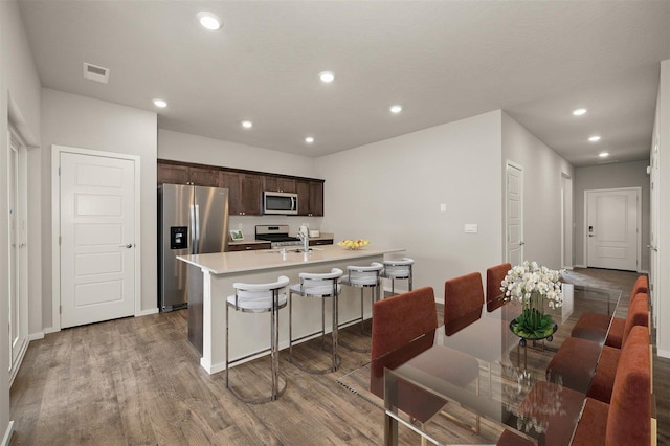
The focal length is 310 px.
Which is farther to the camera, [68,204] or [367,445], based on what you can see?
[68,204]

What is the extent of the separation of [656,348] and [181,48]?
17.2 feet

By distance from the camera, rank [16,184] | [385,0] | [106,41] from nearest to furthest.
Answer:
[385,0] < [106,41] < [16,184]

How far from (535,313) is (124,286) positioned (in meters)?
4.38

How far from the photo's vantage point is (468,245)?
4.36 meters

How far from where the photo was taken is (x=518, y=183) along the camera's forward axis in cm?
463

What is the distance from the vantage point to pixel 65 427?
189 centimetres

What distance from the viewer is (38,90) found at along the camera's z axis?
3.16 meters

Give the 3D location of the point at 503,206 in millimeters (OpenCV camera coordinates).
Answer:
(2238, -216, 4066)

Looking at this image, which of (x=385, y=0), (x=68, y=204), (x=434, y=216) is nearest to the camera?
(x=385, y=0)

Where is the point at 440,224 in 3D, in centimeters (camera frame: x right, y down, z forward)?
(161, 2, 468)

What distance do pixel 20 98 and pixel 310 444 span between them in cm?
327

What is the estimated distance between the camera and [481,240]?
4223mm

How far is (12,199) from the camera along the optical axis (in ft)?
9.24

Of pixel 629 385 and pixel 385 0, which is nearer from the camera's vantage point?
pixel 629 385

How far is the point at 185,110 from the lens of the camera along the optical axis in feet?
13.2

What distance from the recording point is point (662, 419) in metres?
2.01

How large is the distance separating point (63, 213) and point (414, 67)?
413 centimetres

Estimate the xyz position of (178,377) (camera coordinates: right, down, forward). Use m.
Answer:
(-1.26, 1.25, 2.46)

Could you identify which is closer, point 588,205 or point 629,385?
point 629,385

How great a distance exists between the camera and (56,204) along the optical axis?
135 inches

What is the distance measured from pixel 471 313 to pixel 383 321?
969 mm

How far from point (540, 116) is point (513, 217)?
1.44 metres
